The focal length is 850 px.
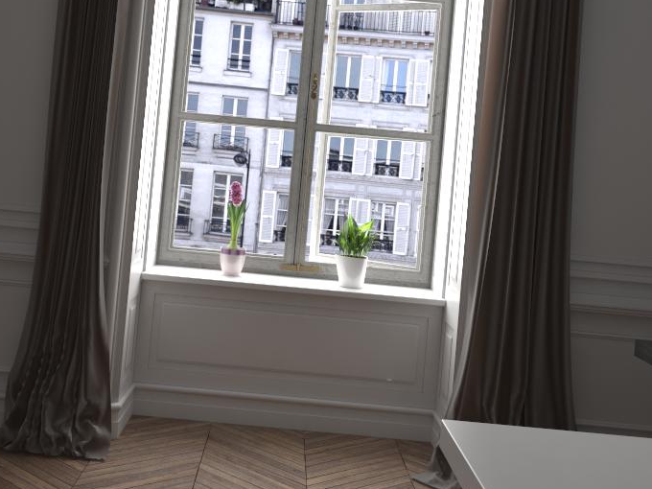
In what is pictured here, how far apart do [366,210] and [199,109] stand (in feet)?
5.52

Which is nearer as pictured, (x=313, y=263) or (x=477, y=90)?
(x=477, y=90)

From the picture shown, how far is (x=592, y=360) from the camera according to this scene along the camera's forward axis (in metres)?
3.93

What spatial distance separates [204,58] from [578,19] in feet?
13.6

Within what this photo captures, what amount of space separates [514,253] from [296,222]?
3.98 feet

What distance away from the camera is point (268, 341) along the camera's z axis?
13.8 ft

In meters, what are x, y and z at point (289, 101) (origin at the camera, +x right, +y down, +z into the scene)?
(-0.32, -1.24, 7.27)

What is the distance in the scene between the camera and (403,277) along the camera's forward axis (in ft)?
14.8

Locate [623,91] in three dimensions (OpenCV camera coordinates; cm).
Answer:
(134, -69, 383)

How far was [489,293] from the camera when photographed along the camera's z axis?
12.4 feet

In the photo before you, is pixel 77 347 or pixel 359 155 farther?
pixel 359 155

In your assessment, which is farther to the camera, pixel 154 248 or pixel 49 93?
pixel 154 248

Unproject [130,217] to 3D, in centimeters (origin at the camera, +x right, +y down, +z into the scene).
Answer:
(-87, -12, 377)

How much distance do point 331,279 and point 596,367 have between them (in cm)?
136

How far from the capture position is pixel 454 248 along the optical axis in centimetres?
404

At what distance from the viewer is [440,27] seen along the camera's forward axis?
4.42 m

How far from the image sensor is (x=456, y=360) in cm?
390

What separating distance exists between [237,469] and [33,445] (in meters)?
0.84

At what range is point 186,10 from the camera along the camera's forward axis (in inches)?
171

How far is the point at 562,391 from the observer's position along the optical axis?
3782 millimetres

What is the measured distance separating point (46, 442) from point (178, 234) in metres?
3.81

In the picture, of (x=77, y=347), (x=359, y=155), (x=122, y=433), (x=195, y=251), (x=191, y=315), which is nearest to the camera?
(x=77, y=347)

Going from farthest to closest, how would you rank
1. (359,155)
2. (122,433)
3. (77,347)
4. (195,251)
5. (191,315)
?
(359,155)
(195,251)
(191,315)
(122,433)
(77,347)
